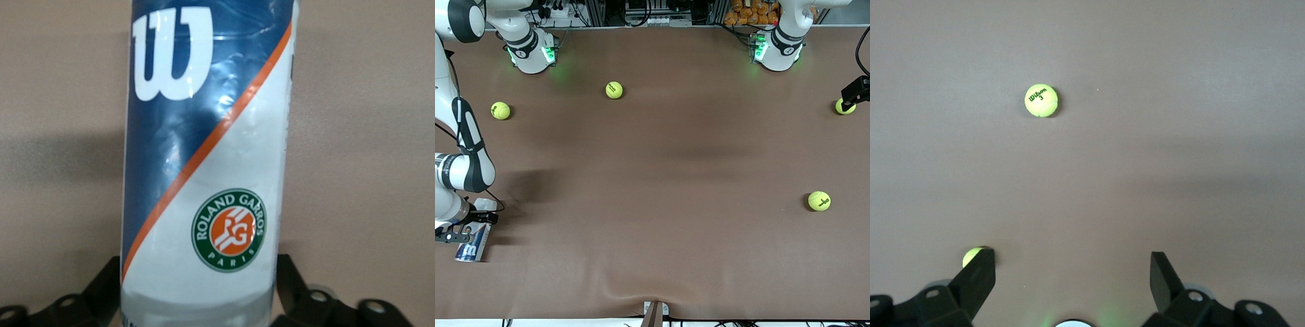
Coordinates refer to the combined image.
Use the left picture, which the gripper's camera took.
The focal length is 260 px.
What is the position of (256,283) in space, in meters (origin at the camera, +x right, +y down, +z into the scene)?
(0.015, 0.049, 0.107)

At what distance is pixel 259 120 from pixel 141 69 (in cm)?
4.7

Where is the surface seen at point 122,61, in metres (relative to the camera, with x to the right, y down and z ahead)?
(-0.055, -0.059, 0.150)

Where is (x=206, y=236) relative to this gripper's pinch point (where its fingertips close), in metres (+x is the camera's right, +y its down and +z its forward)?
(0.006, -0.033, -0.066)

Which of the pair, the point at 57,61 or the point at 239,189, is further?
the point at 57,61

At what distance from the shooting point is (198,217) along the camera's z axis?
97 mm

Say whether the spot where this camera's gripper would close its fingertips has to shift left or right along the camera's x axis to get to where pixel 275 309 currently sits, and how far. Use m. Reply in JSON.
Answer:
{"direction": "right", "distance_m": 0.049}

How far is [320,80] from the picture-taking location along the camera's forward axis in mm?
159

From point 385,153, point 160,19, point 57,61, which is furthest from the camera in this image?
point 385,153

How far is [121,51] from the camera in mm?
149

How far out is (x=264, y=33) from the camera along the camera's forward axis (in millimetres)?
93

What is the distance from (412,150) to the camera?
0.168 metres

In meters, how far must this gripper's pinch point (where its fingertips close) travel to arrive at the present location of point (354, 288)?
0.104

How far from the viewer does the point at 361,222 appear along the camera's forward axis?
0.556 feet

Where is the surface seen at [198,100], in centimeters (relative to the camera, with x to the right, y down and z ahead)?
(-0.7, -2.2, 9.2)

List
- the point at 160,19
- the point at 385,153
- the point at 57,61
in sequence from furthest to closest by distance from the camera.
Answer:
the point at 385,153
the point at 57,61
the point at 160,19

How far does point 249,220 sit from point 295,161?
7.5 centimetres

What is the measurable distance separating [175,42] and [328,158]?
0.117m

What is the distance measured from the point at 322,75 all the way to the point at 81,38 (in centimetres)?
14.2

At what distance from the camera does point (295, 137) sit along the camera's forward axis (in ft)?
0.531

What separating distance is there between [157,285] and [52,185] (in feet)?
0.314

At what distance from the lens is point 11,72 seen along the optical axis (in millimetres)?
144

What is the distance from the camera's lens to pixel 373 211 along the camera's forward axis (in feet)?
0.556

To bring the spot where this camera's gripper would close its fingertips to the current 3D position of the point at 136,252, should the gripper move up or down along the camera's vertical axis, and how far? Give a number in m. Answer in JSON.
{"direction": "up", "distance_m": 0.025}

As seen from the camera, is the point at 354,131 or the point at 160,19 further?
the point at 354,131

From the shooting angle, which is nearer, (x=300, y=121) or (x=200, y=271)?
(x=200, y=271)
